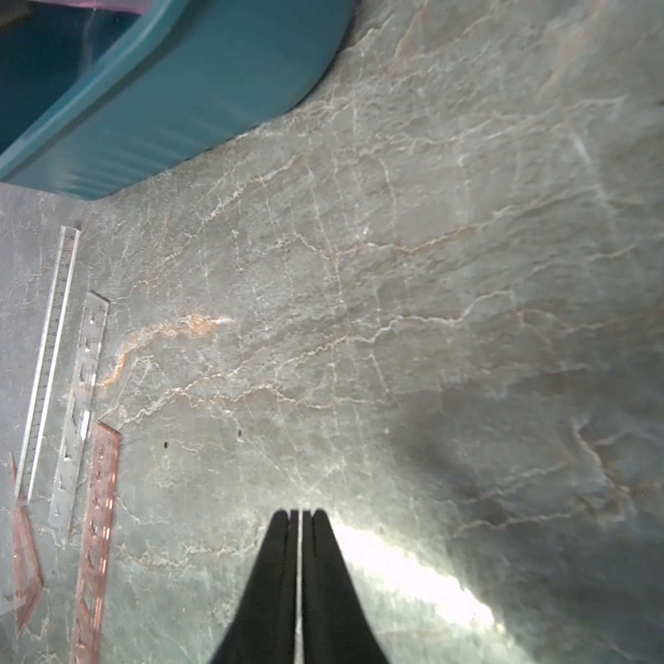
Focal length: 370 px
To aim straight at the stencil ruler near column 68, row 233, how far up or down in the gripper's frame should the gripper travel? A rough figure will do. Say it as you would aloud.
nineteen millimetres up
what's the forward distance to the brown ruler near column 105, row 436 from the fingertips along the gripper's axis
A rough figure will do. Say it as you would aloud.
one hundred thirteen millimetres
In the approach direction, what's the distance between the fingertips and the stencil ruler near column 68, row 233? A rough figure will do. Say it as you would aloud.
two hundred seventeen millimetres
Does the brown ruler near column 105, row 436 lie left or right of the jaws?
left
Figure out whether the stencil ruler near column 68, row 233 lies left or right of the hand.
left
